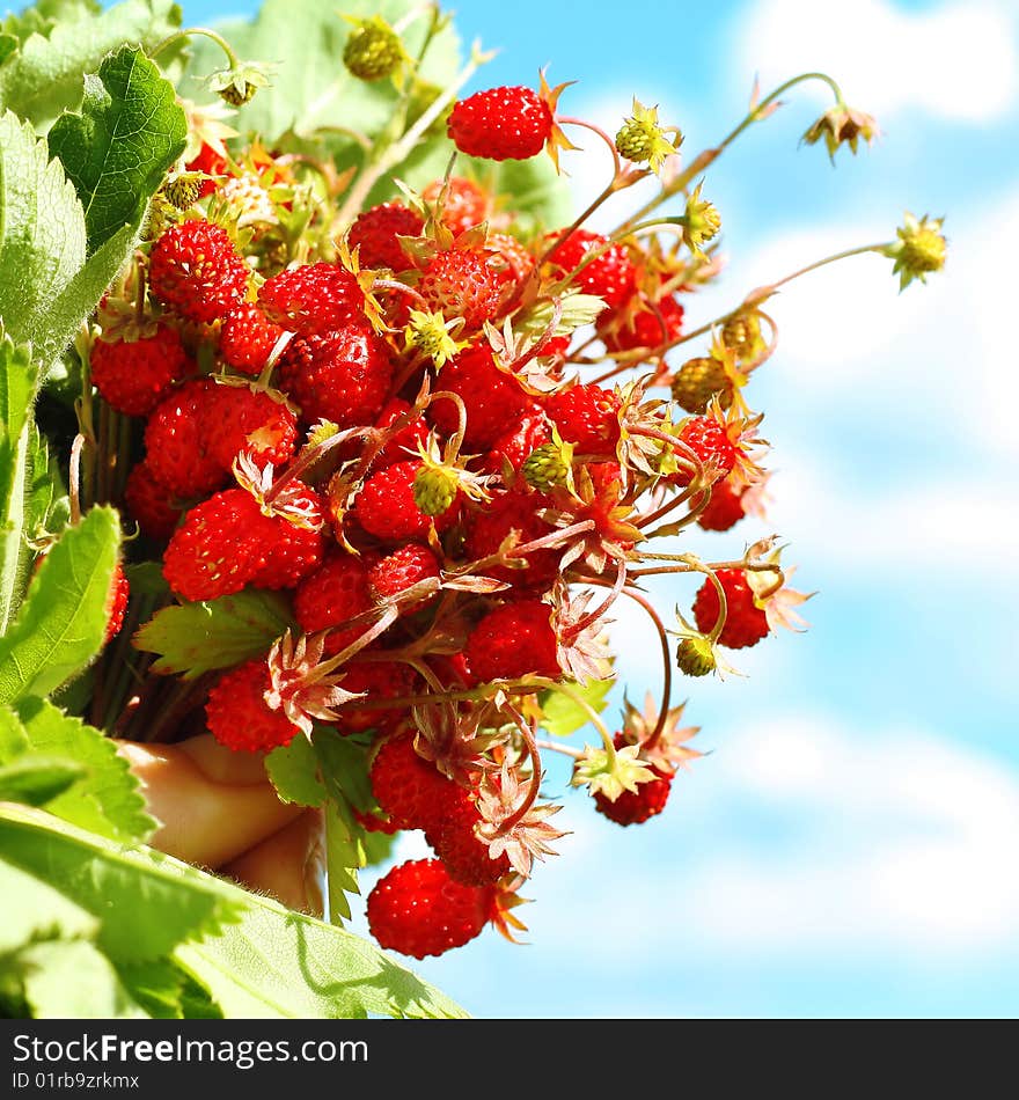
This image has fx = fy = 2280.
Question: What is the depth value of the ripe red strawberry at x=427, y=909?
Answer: Roughly 29.4 centimeters.

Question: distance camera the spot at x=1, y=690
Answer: Roughly 25.9 centimeters.

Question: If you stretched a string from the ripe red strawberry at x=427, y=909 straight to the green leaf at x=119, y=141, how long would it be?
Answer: Roughly 10.4 centimeters.

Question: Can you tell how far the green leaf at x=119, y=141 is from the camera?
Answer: Roughly 27.8 centimeters.

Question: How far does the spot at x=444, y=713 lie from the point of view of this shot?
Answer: Roughly 27.6 centimeters.

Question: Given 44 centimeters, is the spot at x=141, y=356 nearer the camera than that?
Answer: Yes.

